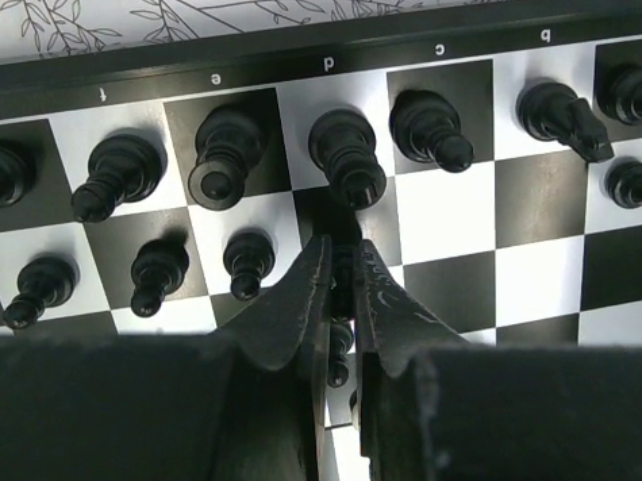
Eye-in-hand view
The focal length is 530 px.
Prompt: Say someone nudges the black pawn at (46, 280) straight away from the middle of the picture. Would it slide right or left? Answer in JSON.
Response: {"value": "left"}

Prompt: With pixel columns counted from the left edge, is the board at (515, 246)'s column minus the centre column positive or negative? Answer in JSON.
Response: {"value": "positive"}

